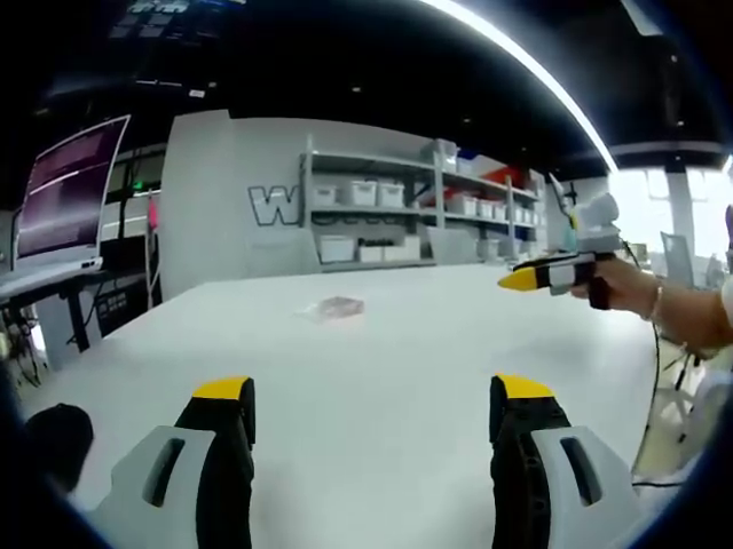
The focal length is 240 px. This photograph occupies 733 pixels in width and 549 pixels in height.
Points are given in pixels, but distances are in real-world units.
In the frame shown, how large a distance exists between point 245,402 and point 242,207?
292.1 cm

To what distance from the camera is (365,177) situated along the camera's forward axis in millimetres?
2965

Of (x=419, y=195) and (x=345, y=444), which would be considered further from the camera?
(x=419, y=195)

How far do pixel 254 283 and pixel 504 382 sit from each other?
1.015m

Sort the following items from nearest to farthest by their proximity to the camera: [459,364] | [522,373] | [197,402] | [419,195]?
[197,402]
[522,373]
[459,364]
[419,195]

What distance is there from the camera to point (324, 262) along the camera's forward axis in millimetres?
2625

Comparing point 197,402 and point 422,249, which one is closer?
point 197,402

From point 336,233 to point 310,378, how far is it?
9.398ft

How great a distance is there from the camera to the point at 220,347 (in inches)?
11.20

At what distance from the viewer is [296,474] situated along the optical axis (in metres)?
0.103

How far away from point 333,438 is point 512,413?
0.401ft

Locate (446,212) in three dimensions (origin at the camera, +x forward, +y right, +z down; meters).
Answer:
(3.075, 1.019, -0.843)

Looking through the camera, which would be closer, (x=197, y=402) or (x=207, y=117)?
(x=197, y=402)

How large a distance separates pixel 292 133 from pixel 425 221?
2175mm

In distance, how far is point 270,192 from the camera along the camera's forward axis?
2630 millimetres

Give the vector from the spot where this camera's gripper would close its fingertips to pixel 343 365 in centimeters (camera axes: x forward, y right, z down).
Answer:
(13.2, -2.7, 5.0)

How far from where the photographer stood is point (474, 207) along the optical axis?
319.4cm

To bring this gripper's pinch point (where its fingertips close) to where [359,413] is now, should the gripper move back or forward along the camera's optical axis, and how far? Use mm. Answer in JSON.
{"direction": "forward", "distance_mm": 46}

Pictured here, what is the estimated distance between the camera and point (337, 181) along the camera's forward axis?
9.263 feet

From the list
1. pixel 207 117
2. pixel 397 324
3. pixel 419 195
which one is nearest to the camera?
pixel 397 324

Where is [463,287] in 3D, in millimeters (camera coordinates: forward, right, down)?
(715, 289, 39)

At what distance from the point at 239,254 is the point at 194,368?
2.675m

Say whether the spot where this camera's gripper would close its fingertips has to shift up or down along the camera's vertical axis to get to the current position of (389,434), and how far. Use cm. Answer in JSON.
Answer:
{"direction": "down", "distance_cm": 6.2}

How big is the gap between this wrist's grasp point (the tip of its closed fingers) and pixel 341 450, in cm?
6.6

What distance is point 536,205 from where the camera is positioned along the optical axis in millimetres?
4117

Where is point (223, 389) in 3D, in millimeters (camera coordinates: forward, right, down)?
(84, -64, 50)

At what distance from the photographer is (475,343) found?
11.50 inches
